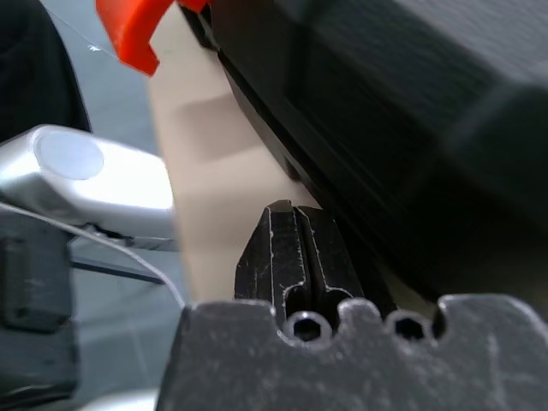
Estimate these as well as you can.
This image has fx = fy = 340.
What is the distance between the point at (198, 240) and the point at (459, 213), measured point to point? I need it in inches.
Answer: approximately 2.9 inches
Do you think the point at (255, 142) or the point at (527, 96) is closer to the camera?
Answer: the point at (527, 96)
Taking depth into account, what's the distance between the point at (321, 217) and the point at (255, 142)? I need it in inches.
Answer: approximately 2.2 inches
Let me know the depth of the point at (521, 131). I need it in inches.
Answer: approximately 2.1 inches
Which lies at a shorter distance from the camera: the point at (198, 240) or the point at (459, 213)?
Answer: the point at (459, 213)
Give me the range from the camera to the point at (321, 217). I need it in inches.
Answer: approximately 3.1 inches
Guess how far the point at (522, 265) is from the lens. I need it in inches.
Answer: approximately 2.4 inches
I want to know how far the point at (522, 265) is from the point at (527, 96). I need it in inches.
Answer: approximately 1.2 inches
